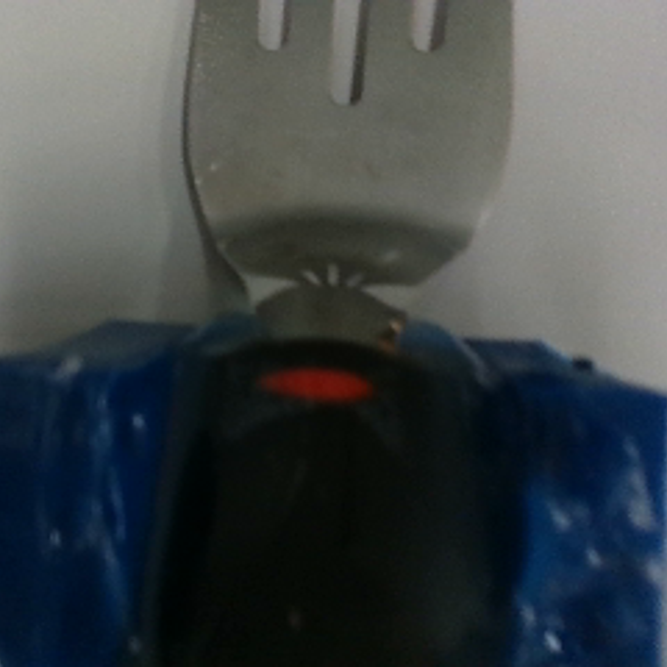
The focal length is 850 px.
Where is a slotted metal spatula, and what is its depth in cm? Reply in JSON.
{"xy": [348, 120], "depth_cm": 11.1}
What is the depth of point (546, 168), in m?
0.11
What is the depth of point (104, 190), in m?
0.12
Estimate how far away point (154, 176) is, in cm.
11.6
